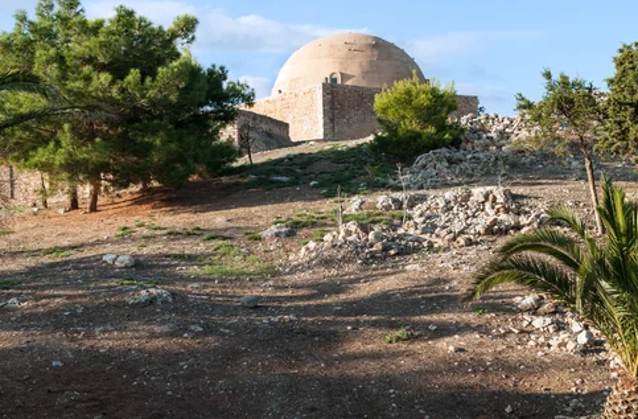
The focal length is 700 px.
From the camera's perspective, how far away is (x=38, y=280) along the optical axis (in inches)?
483

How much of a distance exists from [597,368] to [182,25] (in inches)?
651

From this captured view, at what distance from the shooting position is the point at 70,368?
26.4ft

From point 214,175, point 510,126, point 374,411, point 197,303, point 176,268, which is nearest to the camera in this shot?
point 374,411

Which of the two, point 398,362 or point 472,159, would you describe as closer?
point 398,362

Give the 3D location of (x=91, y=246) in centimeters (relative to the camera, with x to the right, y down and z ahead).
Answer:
(-513, 84, 1572)

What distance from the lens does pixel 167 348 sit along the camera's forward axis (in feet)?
28.9

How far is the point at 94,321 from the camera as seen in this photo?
9.71 metres

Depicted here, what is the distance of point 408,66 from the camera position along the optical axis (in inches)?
1616

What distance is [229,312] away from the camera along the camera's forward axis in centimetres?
1044

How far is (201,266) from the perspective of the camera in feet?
44.7

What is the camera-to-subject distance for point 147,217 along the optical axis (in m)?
19.2

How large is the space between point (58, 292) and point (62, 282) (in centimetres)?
95

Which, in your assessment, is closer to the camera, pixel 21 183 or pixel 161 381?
pixel 161 381

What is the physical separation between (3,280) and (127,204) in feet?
30.9

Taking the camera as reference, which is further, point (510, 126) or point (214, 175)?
point (510, 126)

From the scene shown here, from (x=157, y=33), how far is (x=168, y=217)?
5.60m

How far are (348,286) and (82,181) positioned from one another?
35.5 ft

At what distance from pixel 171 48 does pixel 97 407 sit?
1509 cm

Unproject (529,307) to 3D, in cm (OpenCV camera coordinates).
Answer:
(299, 139, 987)

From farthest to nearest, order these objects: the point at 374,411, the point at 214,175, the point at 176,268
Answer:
1. the point at 214,175
2. the point at 176,268
3. the point at 374,411

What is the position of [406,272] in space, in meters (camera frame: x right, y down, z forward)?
(1.53, 1.11, 12.17)

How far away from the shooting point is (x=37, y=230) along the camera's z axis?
18.6 meters
